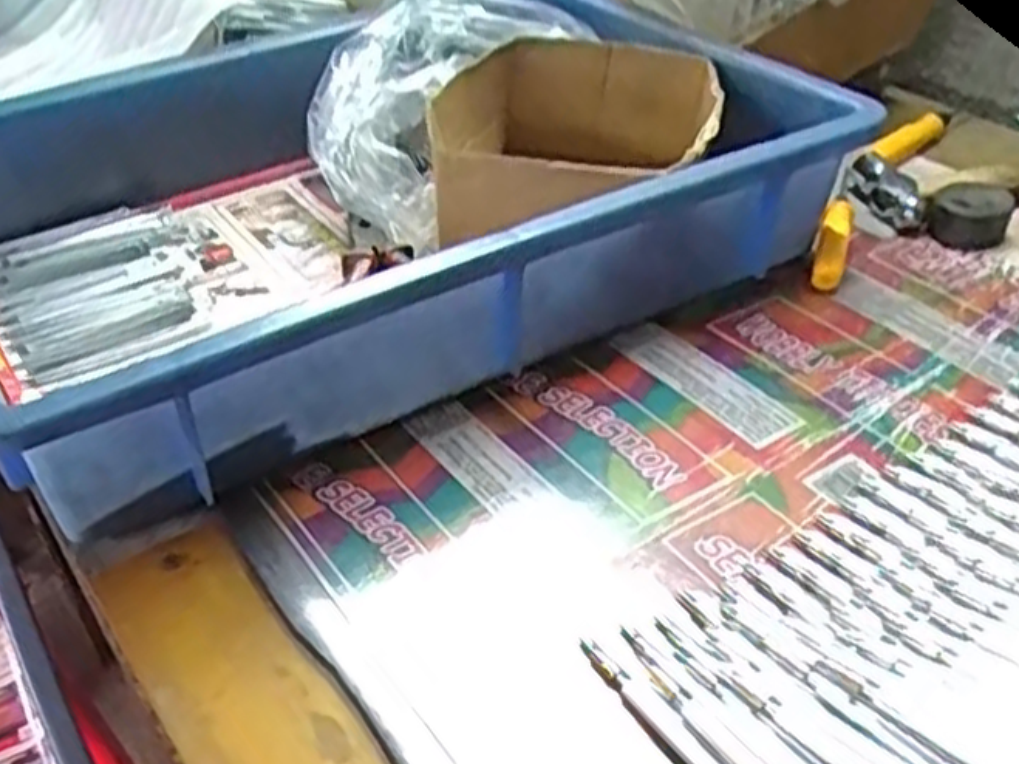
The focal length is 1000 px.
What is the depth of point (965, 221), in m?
0.525
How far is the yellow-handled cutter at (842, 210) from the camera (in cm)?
55.3
